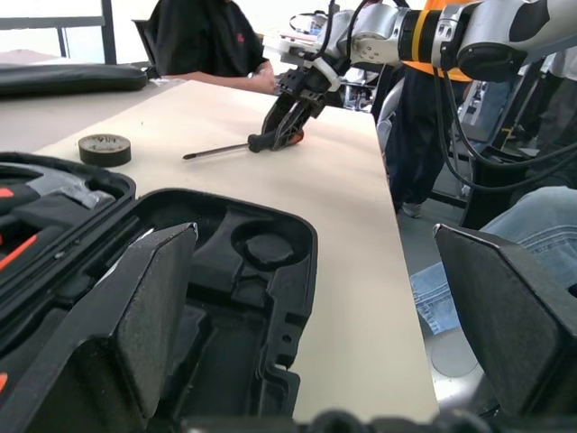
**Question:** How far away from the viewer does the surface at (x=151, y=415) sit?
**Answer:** 6.9 centimetres

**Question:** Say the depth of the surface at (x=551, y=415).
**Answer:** 6.1 centimetres

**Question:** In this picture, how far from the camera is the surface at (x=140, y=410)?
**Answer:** 6.7 centimetres

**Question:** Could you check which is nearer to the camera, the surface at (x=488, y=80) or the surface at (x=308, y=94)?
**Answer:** The surface at (x=488, y=80)

